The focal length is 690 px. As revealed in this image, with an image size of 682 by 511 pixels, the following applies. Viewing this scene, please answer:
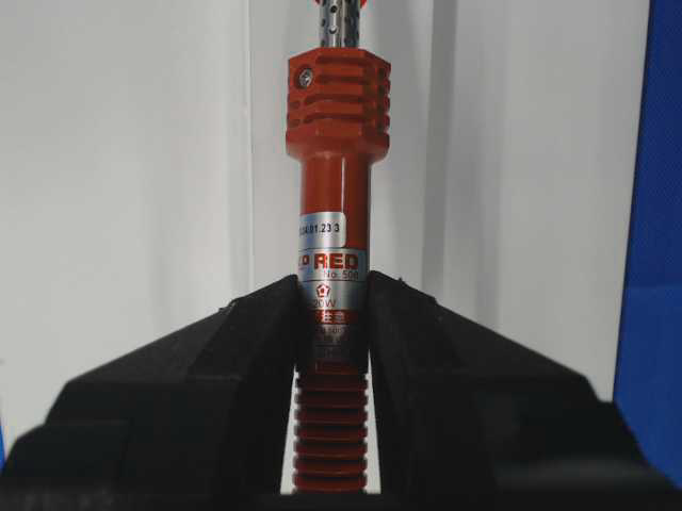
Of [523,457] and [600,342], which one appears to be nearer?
[523,457]

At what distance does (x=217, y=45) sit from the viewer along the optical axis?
21.5 centimetres

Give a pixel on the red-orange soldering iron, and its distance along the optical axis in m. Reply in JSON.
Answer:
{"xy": [333, 160], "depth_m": 0.155}

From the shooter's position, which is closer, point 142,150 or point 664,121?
point 142,150

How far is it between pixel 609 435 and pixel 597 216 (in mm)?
199

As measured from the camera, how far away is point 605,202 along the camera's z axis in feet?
0.839

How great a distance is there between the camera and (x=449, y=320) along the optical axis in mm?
108

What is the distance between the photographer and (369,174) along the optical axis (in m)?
0.158

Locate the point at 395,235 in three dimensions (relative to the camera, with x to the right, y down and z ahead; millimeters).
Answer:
(20, -10, 232)

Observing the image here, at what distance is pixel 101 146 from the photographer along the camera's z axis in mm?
216

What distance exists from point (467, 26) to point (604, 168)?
74mm

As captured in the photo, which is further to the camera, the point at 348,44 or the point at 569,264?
the point at 569,264

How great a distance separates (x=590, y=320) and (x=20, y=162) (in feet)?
0.686

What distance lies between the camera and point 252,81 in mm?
215

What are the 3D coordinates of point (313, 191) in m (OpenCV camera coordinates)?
(-0.005, -0.017, 0.155)

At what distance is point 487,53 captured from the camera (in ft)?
0.764

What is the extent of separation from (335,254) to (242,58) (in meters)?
0.093

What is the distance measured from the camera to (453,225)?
0.804 feet
